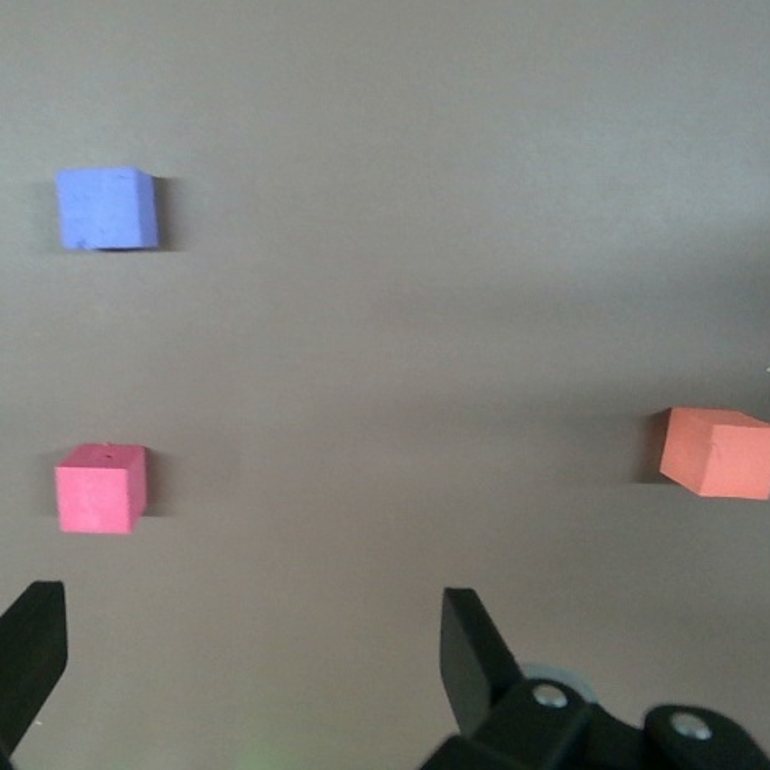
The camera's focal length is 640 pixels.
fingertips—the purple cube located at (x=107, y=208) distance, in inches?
16 inches
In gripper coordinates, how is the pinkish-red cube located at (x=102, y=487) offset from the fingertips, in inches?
6 inches to the left / 2 inches down / 14 inches forward
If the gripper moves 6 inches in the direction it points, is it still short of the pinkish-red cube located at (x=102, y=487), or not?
Yes
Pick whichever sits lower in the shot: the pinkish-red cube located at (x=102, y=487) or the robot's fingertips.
The robot's fingertips
